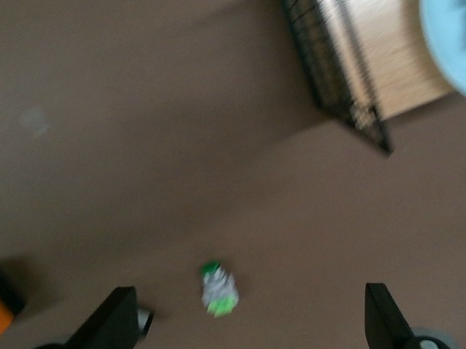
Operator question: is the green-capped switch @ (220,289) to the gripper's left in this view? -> yep
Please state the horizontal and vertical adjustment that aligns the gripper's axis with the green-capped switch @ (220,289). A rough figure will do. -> left 7 cm, then down 15 cm
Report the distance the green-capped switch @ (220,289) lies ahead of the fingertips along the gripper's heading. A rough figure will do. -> 32 cm
